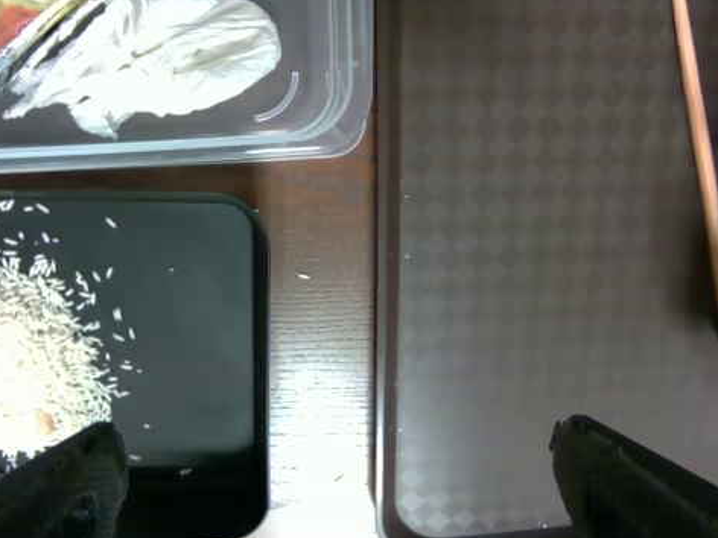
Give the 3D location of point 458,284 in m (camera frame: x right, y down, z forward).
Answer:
(0.056, 0.009, 0.286)

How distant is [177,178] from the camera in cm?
24.8

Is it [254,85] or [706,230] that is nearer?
[254,85]

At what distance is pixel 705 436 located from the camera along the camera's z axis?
340 mm

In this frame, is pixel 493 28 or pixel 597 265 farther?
pixel 597 265

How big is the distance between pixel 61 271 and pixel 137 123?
3.43 inches

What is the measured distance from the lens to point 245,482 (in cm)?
29.0

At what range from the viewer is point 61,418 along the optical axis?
0.27 meters

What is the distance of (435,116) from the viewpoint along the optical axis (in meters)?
0.26

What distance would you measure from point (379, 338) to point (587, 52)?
0.625 feet

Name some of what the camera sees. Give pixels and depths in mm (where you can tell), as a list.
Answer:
- clear tub (332, 88)
- black tray (196, 271): 260 mm

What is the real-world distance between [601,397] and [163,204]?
0.943 feet

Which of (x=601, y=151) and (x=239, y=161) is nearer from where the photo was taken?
(x=239, y=161)

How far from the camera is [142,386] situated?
27.0 centimetres

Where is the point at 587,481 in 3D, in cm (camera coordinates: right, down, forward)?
(3.6, 3.4, 8.0)

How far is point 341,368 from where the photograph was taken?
0.946ft

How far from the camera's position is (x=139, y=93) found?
21.6 centimetres

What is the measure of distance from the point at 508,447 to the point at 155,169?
0.27m
